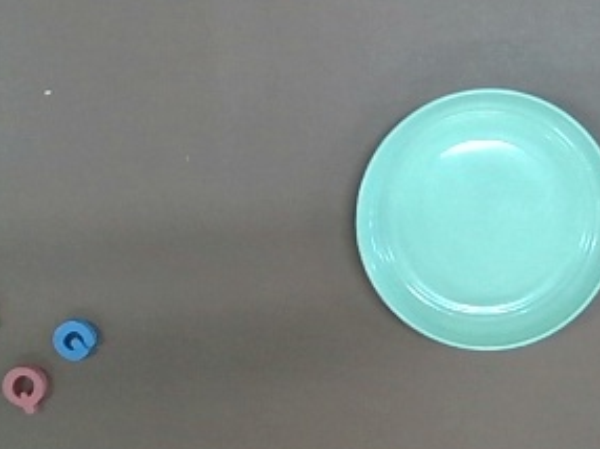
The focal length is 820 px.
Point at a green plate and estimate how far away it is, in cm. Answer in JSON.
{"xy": [489, 194], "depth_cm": 62.7}
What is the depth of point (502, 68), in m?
0.619
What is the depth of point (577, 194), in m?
0.624
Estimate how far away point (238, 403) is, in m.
0.646
